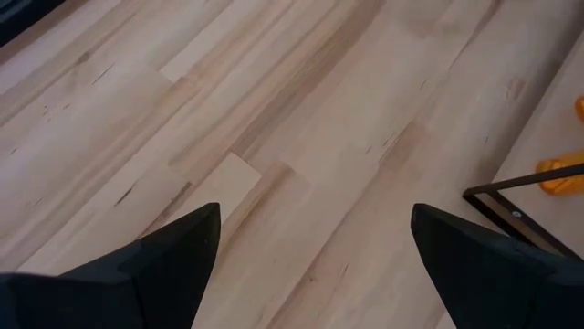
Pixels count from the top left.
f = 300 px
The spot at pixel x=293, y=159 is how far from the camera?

approximately 0.32 metres

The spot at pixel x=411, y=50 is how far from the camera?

approximately 0.37 metres

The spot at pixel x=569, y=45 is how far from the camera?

approximately 0.41 metres

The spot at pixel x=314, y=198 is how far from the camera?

approximately 0.31 metres

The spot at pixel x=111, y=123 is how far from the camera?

approximately 0.30 metres

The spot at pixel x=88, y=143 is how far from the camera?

approximately 0.29 metres

